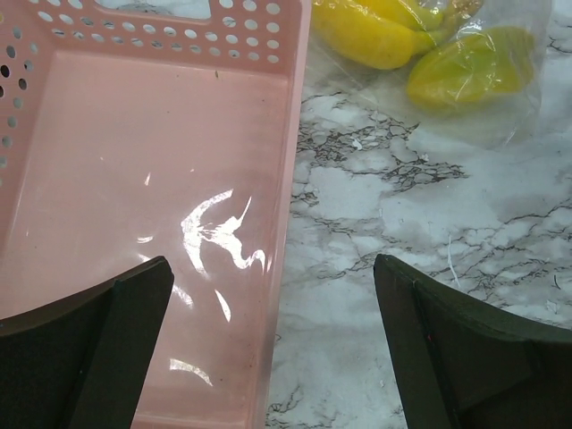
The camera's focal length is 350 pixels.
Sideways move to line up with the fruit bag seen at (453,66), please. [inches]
Right by 4.8 inches
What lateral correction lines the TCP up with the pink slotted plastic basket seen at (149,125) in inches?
Left by 4.0 inches
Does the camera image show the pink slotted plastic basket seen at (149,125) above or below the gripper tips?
Above
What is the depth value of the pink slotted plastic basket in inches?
10.8 inches
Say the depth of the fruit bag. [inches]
9.4 inches
